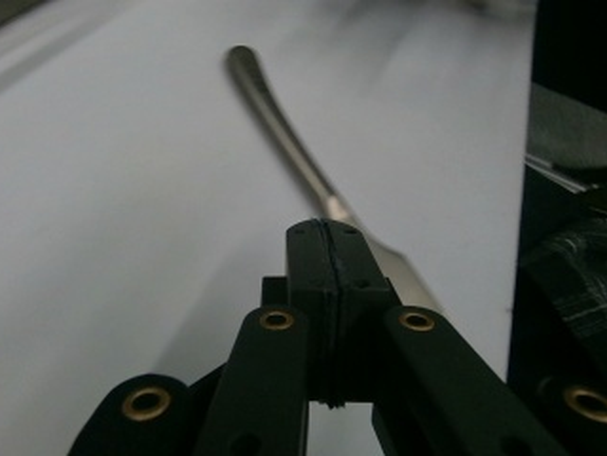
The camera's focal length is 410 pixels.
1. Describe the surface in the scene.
It is a plain, smooth white surface, like a tabletop.
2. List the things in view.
Metal knife-like utensil, black gripper, white tabletop
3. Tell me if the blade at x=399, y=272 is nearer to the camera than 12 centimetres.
no
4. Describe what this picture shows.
A closed black gripper is held over a white surface, partly blocking the view of a metal utensil that looks like a table knife.
